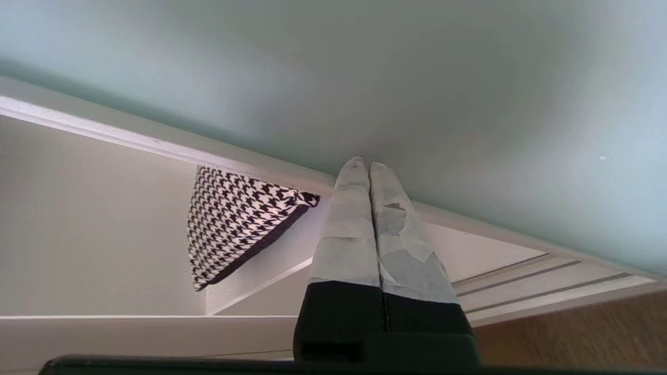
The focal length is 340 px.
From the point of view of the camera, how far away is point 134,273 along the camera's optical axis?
0.730 m

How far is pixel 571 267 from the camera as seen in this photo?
629 millimetres

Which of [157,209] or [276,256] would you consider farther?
[157,209]

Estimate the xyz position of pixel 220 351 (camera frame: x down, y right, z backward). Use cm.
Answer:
(38.6, -27.1, -78.9)

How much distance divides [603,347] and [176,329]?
2.855 ft

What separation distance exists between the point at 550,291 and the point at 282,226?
538mm

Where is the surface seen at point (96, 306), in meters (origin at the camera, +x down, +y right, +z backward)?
(0.238, -0.478, -0.668)

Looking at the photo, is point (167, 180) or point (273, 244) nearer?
point (273, 244)

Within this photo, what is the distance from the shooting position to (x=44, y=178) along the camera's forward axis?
691 mm

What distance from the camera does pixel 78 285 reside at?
66.2 centimetres

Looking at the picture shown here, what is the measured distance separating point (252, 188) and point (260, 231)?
6.8cm

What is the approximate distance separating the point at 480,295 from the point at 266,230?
53.1cm

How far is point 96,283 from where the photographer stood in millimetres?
681

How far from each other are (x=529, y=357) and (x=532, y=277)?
177 mm

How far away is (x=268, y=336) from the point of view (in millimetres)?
886

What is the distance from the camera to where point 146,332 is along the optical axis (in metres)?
0.720

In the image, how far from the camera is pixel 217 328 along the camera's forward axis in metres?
0.811

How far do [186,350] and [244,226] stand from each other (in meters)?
0.449

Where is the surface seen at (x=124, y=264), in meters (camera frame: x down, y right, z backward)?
(0.167, -0.457, -0.726)

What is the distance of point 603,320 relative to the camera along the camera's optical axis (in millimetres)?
627
